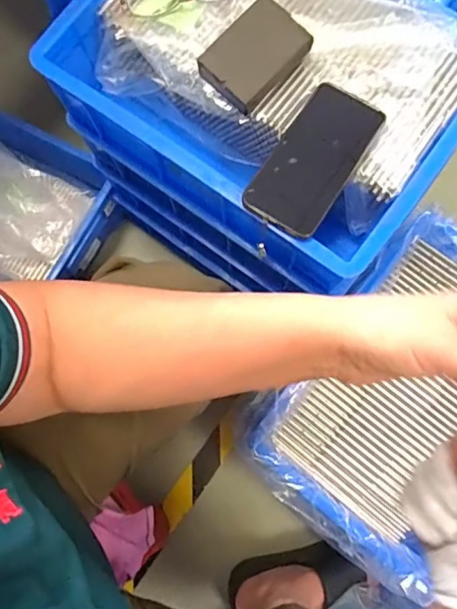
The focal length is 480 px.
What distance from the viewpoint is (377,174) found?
466 mm

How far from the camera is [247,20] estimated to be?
48.4 centimetres

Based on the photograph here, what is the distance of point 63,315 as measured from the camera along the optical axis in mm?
304

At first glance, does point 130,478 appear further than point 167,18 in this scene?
Yes

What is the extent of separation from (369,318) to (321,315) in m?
0.028

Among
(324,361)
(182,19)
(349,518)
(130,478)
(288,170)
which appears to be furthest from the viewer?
(130,478)

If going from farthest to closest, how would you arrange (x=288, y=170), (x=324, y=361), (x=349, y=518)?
(x=349, y=518), (x=288, y=170), (x=324, y=361)

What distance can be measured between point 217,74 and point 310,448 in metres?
0.466

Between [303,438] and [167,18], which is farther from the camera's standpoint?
[303,438]

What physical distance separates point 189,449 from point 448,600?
21.10 inches

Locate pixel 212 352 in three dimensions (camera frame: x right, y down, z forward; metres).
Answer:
(-0.010, 0.030, 0.304)

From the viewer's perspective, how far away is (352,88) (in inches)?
19.39

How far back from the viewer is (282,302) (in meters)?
0.301

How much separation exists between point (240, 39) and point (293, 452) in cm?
49.6

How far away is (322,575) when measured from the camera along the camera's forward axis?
692mm

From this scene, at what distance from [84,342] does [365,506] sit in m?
0.474

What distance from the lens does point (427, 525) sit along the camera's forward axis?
1.076ft

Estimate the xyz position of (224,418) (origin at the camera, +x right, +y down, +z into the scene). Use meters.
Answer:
(-0.006, 0.192, 0.806)

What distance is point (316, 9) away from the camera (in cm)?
51.2

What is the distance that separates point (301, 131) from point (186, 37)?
0.558 feet

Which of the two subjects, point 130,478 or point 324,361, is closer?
point 324,361

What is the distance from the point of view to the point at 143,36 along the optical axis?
50.6 centimetres

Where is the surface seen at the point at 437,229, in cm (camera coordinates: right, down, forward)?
(28.3, -10.2, 64.8)
